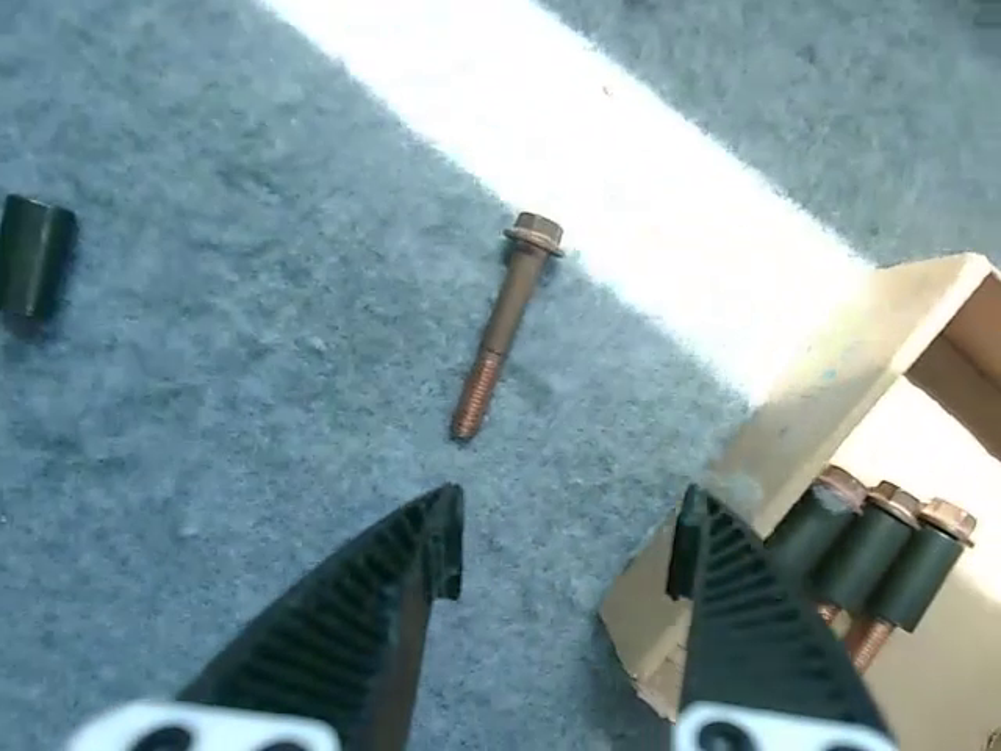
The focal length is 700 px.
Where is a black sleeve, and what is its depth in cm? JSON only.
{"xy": [33, 258], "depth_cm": 20.5}
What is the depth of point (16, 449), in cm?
21.9
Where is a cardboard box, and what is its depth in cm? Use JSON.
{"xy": [784, 456], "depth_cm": 20.3}
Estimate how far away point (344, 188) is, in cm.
22.5
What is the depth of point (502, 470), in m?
0.233
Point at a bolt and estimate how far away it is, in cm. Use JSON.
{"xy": [504, 326], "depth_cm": 22.2}
